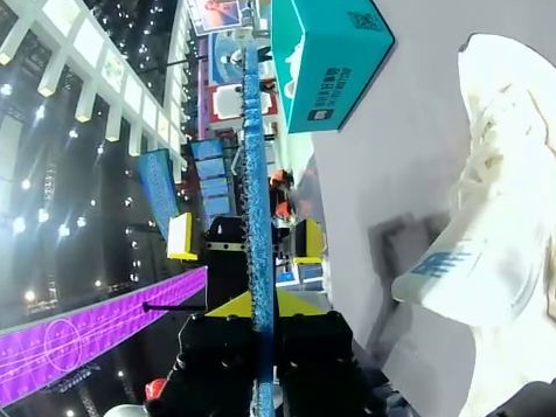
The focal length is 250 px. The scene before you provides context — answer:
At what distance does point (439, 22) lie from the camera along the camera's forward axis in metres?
0.17

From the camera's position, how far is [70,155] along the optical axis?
13.878ft

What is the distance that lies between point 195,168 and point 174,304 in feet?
15.68

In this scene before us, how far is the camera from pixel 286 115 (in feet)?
2.06

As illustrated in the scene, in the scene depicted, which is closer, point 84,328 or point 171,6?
point 84,328

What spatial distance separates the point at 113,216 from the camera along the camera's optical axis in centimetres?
573.0

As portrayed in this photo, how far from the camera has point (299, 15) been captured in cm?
26.3

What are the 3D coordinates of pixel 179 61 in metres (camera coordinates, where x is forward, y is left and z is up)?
(7.358, 3.554, 5.374)

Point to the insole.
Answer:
(257, 165)

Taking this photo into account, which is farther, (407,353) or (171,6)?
(171,6)

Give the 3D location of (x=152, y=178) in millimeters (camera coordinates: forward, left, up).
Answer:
(6994, 3915, 936)

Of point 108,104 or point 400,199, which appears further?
point 108,104

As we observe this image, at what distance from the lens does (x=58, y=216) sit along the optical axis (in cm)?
388.6

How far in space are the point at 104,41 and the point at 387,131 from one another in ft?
26.24

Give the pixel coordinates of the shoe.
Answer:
[530, 214]

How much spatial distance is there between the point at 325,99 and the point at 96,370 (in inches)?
286.70

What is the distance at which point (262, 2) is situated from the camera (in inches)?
124.86

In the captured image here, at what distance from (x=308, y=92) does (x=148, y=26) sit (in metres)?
10.19

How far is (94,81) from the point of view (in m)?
4.43
